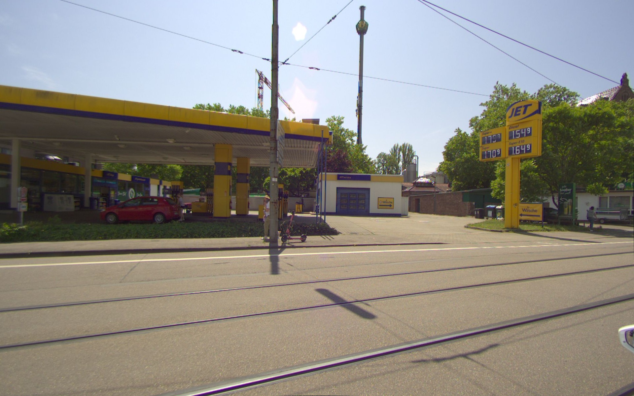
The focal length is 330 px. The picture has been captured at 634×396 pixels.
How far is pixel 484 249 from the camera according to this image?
11269mm

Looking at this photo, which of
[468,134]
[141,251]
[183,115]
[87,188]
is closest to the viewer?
[141,251]

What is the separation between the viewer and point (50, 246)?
30.5ft

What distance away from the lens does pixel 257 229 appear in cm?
1420

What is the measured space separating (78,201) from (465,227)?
29768 millimetres

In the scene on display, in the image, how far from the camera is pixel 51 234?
37.6ft

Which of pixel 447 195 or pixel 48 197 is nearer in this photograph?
pixel 48 197

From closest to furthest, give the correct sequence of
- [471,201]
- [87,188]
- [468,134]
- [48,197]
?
[48,197] < [87,188] < [471,201] < [468,134]

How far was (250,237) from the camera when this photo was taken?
502 inches

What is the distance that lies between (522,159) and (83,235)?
28.0 metres

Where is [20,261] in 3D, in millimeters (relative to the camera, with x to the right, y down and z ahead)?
(-6882, 1352, 7496)

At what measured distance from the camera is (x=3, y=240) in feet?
33.8

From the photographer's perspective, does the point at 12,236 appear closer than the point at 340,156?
Yes

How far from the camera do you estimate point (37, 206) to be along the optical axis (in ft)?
74.9

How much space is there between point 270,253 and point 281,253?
340 millimetres

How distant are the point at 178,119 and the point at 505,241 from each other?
52.4 feet

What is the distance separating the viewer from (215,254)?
356 inches

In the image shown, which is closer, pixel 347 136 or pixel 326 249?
pixel 326 249

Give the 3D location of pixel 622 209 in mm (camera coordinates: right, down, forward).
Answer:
(29964, 886, 32116)

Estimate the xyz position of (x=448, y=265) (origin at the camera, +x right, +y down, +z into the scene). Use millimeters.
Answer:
(3233, 1569, 8136)

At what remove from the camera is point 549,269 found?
7809 mm

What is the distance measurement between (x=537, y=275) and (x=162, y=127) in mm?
17224

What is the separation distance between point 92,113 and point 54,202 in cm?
1355
